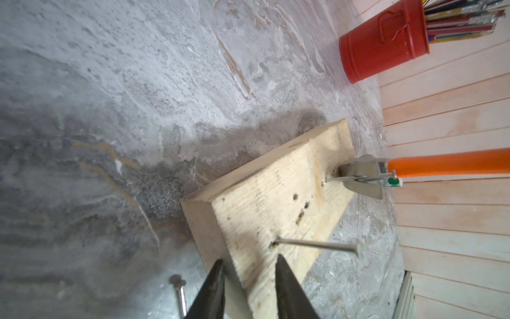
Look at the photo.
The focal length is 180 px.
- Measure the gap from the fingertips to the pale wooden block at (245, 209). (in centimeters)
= 2.8
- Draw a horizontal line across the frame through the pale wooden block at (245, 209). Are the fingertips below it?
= yes
